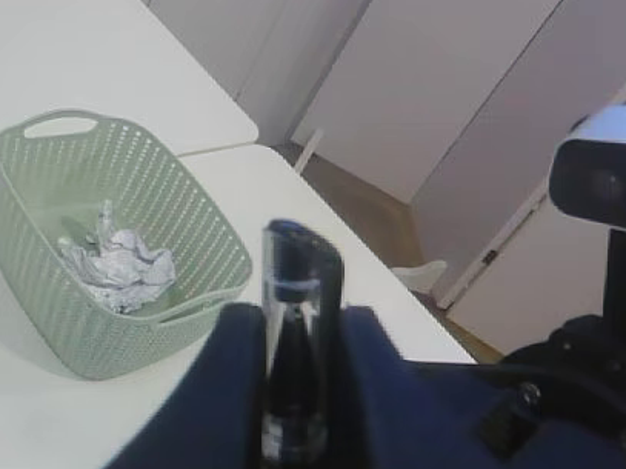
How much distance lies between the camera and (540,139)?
71.35 inches

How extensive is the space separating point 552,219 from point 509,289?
0.725 feet

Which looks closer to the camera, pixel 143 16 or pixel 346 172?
pixel 143 16

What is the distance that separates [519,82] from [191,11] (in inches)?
34.67

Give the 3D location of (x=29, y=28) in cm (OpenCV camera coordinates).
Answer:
(-33.0, -24.0, 85.6)

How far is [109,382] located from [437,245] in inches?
62.43

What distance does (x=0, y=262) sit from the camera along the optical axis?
59.2 cm

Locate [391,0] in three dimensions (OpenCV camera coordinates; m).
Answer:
(0.210, -0.622, 1.978)

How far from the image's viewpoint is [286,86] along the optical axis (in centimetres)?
205.3

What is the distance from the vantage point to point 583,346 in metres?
0.216

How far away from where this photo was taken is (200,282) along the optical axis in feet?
2.083

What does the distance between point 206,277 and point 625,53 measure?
1.324m

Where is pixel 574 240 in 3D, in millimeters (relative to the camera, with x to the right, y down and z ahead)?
(597, 11, 1771)

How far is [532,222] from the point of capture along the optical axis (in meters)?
1.784

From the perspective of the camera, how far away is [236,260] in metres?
0.613

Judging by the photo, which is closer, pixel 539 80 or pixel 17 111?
pixel 17 111

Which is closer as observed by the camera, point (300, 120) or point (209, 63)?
point (209, 63)

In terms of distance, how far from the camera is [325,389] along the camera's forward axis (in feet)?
0.371

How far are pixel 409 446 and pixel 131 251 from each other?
577 millimetres

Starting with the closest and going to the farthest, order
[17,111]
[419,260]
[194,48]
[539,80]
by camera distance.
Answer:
[17,111], [194,48], [539,80], [419,260]

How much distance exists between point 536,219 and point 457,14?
576 mm

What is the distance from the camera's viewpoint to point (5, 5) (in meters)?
0.866

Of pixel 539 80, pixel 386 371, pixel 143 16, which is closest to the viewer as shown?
pixel 386 371
